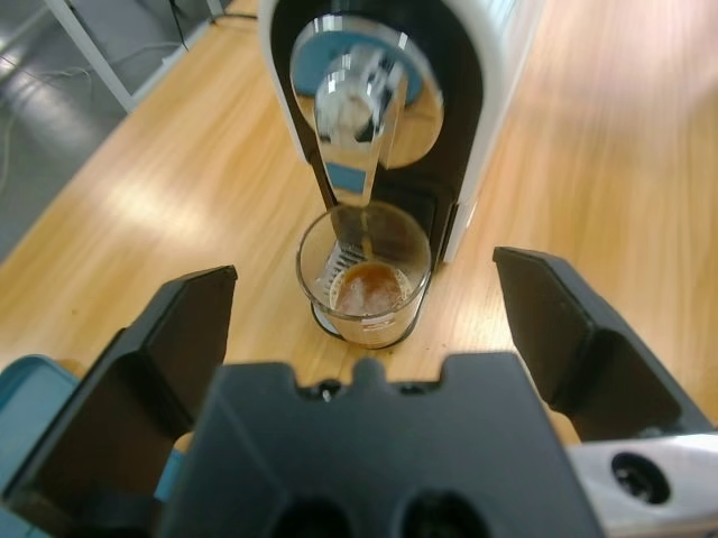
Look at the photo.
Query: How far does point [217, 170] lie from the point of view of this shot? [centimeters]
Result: 35.4
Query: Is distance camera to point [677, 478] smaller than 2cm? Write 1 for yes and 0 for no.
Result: 0
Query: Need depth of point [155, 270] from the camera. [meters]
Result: 0.310
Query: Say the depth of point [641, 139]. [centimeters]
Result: 32.8
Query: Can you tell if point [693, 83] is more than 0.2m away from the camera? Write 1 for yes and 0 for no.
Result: 1
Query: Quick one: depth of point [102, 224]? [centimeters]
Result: 33.7
